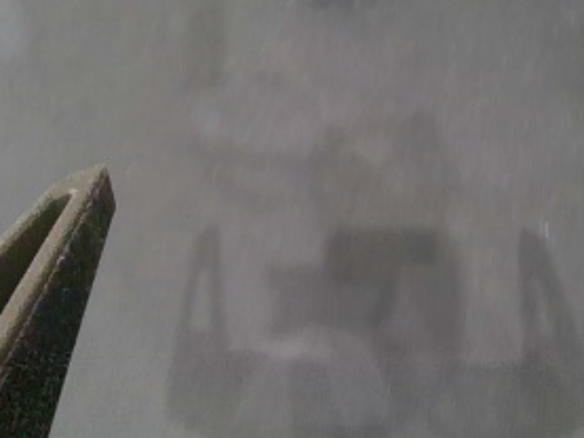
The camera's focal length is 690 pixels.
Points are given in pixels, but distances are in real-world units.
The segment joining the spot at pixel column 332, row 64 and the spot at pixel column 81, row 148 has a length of 8.6 centimetres.
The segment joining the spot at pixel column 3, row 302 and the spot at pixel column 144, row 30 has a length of 14.9 centimetres.
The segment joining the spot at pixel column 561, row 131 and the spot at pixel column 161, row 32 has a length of 13.5 centimetres.
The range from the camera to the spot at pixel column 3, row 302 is 9.5 centimetres.
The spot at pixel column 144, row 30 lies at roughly 22.5 centimetres from the camera.
